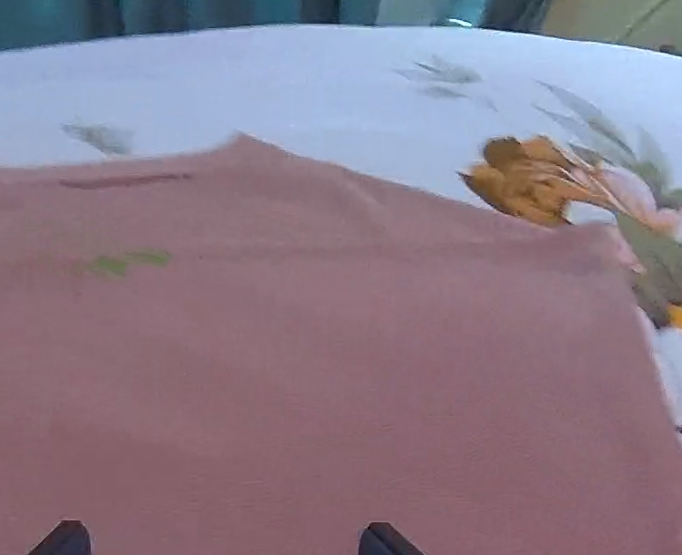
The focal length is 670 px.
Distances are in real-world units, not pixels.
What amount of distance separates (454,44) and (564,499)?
39.3 centimetres

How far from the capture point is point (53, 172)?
0.34 meters

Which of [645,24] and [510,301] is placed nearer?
[510,301]

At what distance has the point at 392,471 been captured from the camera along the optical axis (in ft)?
0.68

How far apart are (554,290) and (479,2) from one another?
1105mm

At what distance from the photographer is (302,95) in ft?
1.37

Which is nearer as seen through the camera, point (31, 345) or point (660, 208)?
point (31, 345)

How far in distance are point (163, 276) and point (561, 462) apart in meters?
0.17

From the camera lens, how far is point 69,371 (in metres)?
0.23

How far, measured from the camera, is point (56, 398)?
8.44 inches

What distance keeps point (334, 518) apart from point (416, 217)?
166 mm

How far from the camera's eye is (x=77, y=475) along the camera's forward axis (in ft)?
0.63

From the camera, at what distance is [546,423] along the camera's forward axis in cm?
22.7

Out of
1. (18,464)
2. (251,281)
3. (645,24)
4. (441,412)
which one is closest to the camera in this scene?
(18,464)

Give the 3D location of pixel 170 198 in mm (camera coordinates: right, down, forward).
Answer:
(-80, -39, 317)

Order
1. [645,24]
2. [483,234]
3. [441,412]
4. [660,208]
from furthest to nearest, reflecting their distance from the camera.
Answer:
[645,24], [660,208], [483,234], [441,412]

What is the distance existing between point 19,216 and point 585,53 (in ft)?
1.51

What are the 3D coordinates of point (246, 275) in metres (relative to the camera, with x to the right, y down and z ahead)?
(-0.038, -0.001, 0.275)

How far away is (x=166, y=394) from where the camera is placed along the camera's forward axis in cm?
22.1

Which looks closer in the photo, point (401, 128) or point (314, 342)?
point (314, 342)

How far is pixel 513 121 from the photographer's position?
1.362 feet

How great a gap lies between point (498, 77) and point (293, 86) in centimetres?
14.8

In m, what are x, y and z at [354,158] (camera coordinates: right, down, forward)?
(0.008, -0.064, 0.364)
